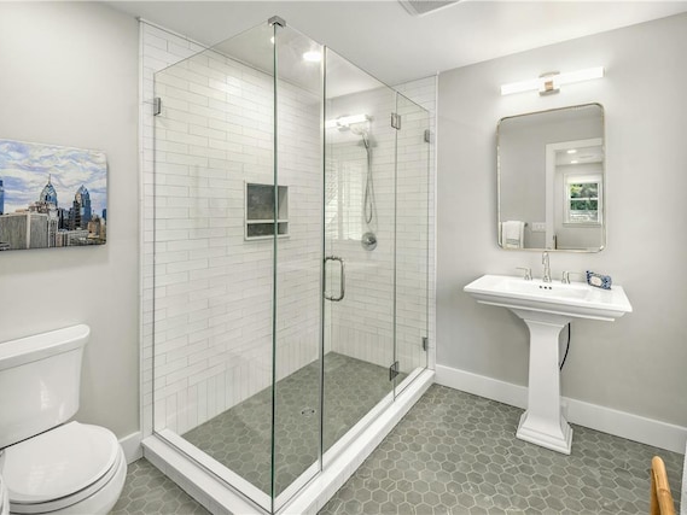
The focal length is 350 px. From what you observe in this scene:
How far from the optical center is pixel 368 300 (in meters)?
2.35

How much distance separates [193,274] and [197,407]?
0.80m

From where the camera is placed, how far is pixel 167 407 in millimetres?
2206

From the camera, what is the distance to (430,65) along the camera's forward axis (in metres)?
2.68

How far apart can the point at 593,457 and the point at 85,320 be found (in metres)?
2.98

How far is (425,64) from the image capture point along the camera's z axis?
2.66m

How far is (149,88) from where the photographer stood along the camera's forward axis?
6.99ft

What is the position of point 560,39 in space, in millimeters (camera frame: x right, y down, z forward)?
(1447, -1451, 2280)

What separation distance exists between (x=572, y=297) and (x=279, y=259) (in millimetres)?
1824

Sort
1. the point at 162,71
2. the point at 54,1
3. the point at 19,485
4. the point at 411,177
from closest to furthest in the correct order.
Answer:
the point at 19,485 < the point at 54,1 < the point at 162,71 < the point at 411,177

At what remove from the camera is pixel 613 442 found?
2171mm

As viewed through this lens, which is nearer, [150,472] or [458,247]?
[150,472]

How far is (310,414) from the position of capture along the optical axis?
1.83 m

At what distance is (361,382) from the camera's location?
227 centimetres

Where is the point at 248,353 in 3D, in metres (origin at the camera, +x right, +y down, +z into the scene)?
(-0.52, 0.54, 1.98)

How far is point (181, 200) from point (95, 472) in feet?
4.56

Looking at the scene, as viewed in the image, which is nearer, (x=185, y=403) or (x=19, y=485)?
(x=19, y=485)

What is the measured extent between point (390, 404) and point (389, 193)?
4.93 feet

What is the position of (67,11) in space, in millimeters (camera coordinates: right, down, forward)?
(-1373, -1227, 1820)

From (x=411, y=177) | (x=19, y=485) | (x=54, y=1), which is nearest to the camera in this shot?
(x=19, y=485)

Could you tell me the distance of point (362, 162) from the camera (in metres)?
2.21

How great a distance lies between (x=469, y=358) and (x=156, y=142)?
2701 millimetres
